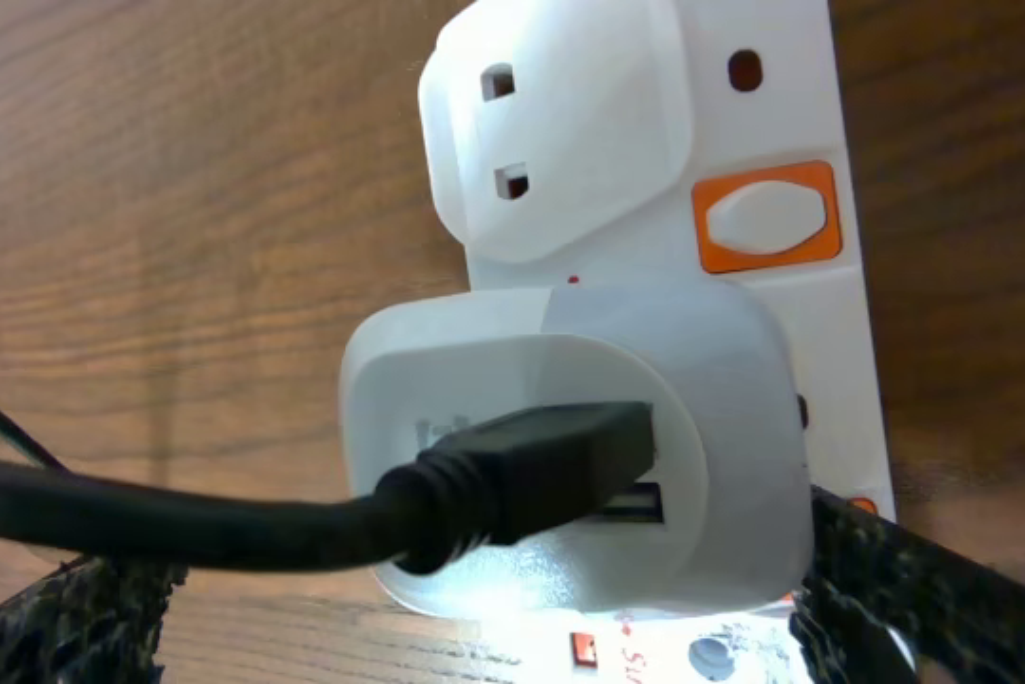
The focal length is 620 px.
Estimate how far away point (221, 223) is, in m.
0.184
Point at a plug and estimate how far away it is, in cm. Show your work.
Position in the image: (555, 95)
Edges: (424, 131), (691, 131)
Apparent size = 691 - 424 = 267 px
Real size ≈ 4.7 cm
Distance from the camera = focal length · real size / apparent size = 620 · 4.7 / 267 = 10.9 cm
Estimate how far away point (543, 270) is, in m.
0.111
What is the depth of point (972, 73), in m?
0.102
